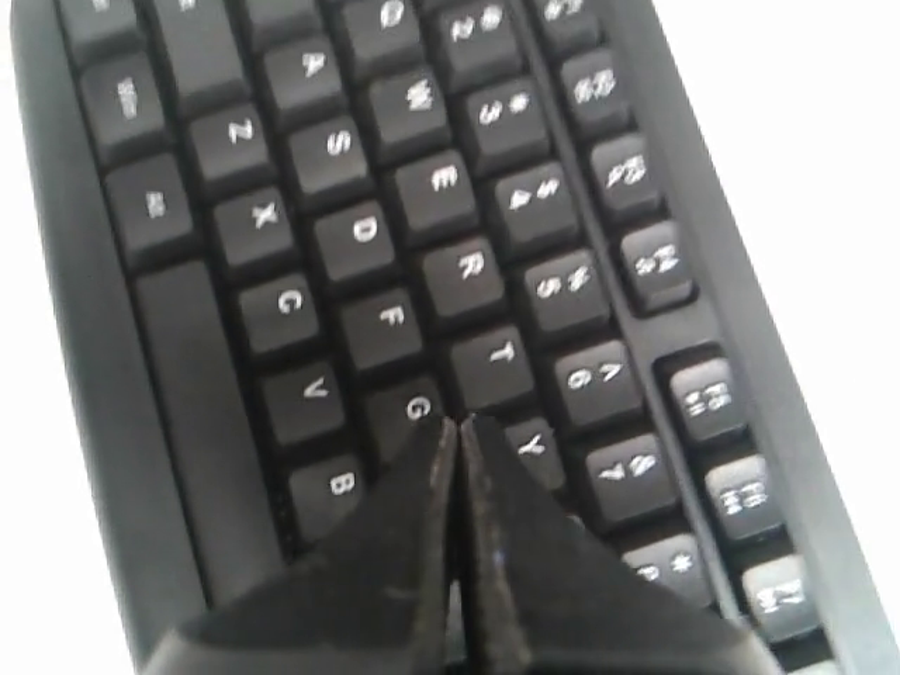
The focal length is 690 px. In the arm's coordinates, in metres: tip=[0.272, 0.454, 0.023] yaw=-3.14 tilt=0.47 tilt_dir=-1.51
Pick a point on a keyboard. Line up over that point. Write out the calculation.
Keyboard: at (339, 224)
Going straight down, the gripper lands at: (457, 488)
Offset right in the picture ≈ -0.026 m
Offset up in the picture ≈ 0.053 m
Picture right, in the arm's axes = (cos(yaw), sin(yaw)) = (cos(-3.14), sin(-3.14)) = (-1.000, -0.002)
Picture up, in the arm's axes = (-sin(yaw), cos(yaw)) = (0.002, -1.000)
Move = offset right × picture right + offset up × picture up = -0.026 × (-1.000, -0.002) + 0.053 × (0.002, -1.000) = (0.026, -0.053) m
Target = tip + move = (0.272, 0.454) + (0.026, -0.053) = (0.298, 0.401) m
Distance to move = √(0.026² + (-0.053)²) = 0.059 m
Lined up already (within 0.02 m)? 0.059 ≥ 0.02, so no
